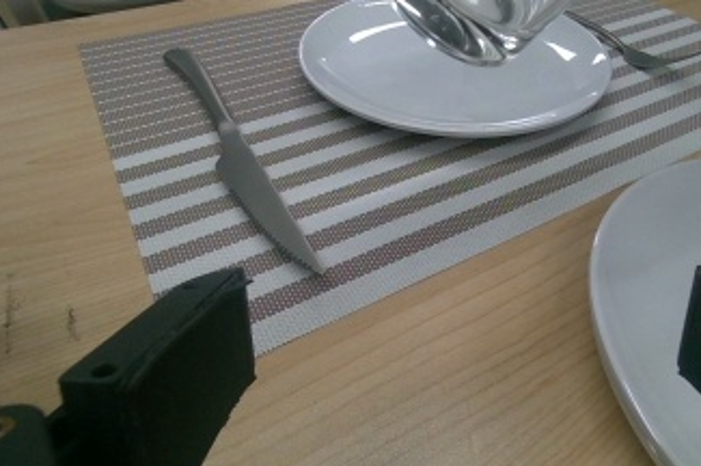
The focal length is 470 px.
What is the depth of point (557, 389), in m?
0.17
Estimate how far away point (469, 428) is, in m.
0.16
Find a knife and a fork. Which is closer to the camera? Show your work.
Knife: at (242, 171), depth ≈ 23.4 cm
Fork: at (641, 59), depth ≈ 33.9 cm
Compare the depths: 23.4 < 33.9
Answer: knife
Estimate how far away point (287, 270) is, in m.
0.20
